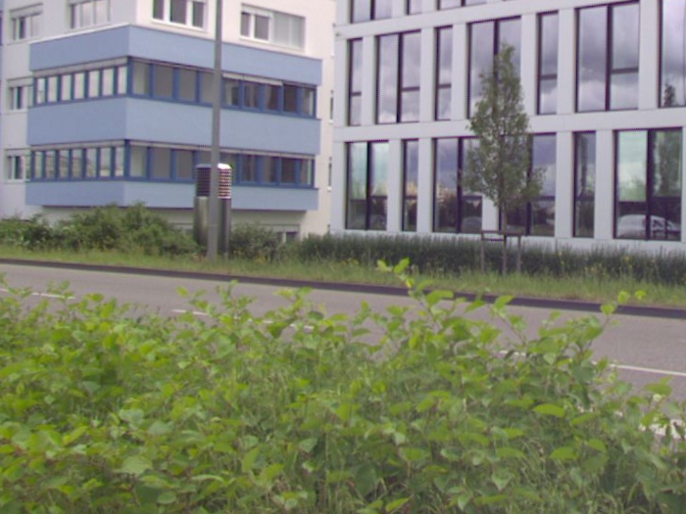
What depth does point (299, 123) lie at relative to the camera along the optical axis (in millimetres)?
51800

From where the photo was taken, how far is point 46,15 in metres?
52.0

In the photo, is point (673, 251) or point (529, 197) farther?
point (673, 251)

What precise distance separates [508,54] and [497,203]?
3633 millimetres

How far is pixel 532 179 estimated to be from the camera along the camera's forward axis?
23.9 m

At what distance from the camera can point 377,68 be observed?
33.1 m

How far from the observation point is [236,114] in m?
49.1

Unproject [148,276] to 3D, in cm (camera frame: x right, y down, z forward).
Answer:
(-390, 36, 2093)

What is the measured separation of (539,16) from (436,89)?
453 centimetres

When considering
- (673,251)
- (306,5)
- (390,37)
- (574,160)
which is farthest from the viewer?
(306,5)

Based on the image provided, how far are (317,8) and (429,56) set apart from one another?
936 inches

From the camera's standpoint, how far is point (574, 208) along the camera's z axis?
27.4m

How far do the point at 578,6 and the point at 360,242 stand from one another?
10.6m

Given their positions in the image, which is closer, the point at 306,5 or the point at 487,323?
the point at 487,323

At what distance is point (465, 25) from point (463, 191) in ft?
25.0

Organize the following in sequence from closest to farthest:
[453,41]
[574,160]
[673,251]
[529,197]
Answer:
[529,197], [673,251], [574,160], [453,41]

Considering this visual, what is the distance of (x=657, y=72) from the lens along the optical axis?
25283 mm

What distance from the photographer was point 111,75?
4595 centimetres

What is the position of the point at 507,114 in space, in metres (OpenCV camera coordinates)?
(4.06, -3.42, 23.62)

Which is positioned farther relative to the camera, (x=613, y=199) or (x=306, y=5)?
(x=306, y=5)

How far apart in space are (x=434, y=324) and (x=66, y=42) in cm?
4082

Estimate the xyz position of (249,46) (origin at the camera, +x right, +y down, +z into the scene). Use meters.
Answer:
(-4.68, -10.49, 50.47)

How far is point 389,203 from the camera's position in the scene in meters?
32.4
